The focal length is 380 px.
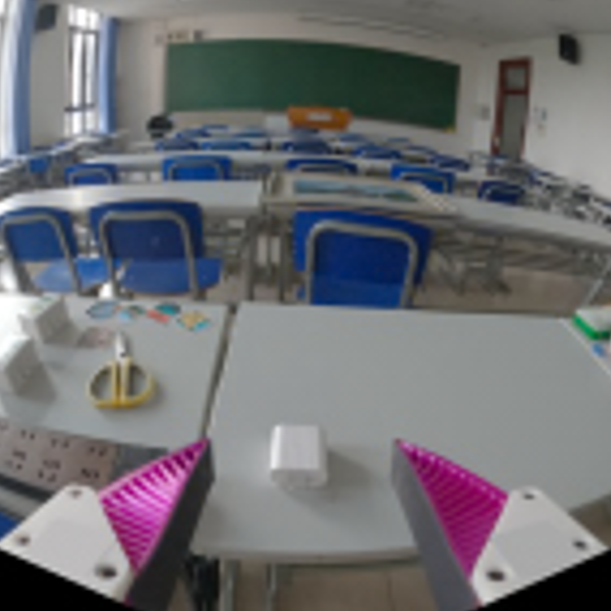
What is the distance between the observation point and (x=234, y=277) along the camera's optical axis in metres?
2.362

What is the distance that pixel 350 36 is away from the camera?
18.350 feet

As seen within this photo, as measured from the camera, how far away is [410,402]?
415mm

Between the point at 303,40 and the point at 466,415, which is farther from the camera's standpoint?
the point at 303,40

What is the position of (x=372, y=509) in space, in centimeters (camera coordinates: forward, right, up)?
(29.0, 5.8, -17.8)

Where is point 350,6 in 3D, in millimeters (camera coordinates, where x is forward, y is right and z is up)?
(4753, 753, 4993)

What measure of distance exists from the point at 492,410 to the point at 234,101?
6.919 meters

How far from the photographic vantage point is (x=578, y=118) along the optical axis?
3.577 m

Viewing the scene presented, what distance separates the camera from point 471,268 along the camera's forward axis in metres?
2.618

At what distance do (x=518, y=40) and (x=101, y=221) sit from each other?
23.199 feet

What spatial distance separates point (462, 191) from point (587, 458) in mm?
2144

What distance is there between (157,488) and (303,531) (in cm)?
21.2

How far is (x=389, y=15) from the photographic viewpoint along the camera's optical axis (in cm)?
494.7

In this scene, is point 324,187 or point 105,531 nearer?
point 105,531

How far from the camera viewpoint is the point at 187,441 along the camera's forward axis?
347 millimetres

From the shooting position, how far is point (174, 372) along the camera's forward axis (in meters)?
0.436

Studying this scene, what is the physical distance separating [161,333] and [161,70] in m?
7.112

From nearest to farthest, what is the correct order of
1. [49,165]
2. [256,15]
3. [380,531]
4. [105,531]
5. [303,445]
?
[105,531]
[380,531]
[303,445]
[49,165]
[256,15]

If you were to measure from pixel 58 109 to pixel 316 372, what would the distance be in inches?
232.90

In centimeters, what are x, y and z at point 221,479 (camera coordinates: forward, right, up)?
(31.0, -7.6, -15.8)

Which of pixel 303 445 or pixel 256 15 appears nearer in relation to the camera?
pixel 303 445

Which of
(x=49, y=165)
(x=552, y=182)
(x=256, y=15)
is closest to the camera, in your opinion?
(x=49, y=165)

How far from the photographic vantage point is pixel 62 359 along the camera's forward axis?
42.8 centimetres
